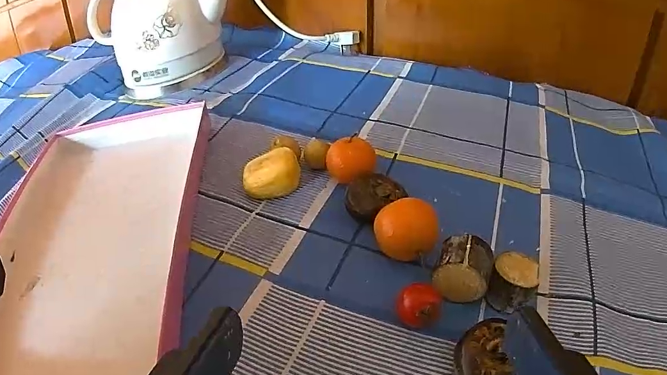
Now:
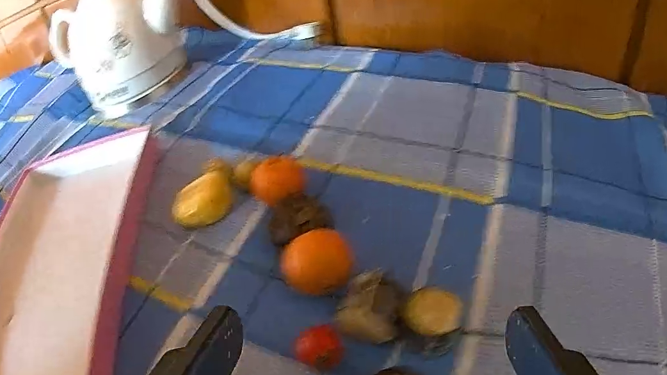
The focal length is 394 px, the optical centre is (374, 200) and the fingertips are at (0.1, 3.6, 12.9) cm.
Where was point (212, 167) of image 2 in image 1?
[279, 143]
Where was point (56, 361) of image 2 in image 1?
[100, 328]
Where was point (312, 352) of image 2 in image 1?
[415, 307]
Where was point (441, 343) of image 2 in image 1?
[524, 299]
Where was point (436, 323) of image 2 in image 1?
[522, 279]
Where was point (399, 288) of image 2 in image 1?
[489, 250]
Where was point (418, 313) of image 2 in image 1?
[508, 270]
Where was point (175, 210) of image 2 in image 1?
[244, 181]
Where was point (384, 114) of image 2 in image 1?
[432, 115]
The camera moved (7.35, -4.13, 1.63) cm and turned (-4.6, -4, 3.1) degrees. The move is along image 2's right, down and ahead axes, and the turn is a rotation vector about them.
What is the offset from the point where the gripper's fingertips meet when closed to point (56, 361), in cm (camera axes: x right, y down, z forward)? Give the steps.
Same point in image 1: (100, 328)
Lens distortion: too large to triangulate
Depth by eye: about 19.6 cm
Right of the camera: about -22.9 cm
Down from the camera: about 11.7 cm
Offset = (right, down, depth) - fingertips = (-22.9, 11.7, 19.6) - (0.1, 3.6, 12.9) = (-23.0, 8.1, 6.7) cm
If I closed now, would that point be between the fingertips? no
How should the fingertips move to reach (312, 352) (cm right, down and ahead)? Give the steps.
Same point in image 1: (415, 307)
Lens distortion: small
Corrected for the turn = (415, 307) rotated by (4.6, 4, -3.1) degrees = (447, 272)
Parallax in x = 447 - 312 = 135 px
Pixels from centre = 447 - 374 = 73 px
Depth = (focal length * move right - pixels from centre * move ahead) / parallax = (394 * 7.35 - 73 * 1.63) / 135 = (2895.9 - 118.99) / 135 = 2776.91 / 135 = 20.6 cm
Right of the camera: about -3.4 cm
Down from the camera: about 8.5 cm
Offset = (right, down, depth) - fingertips = (-3.4, 8.5, 20.6) - (0.1, 3.6, 12.9) = (-3.5, 4.9, 7.7) cm
If I closed now, would that point be between the fingertips? no
